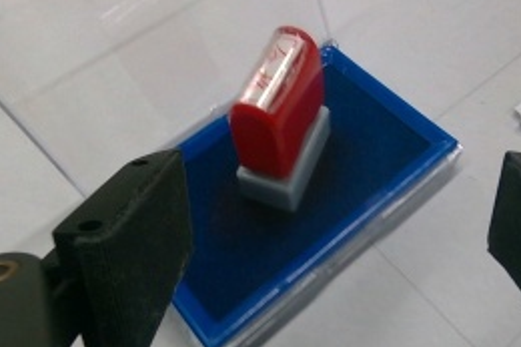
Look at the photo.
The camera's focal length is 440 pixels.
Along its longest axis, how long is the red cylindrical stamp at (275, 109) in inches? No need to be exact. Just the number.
2
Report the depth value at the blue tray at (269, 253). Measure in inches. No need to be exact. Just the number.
7
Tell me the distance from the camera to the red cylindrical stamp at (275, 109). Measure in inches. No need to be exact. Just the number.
6
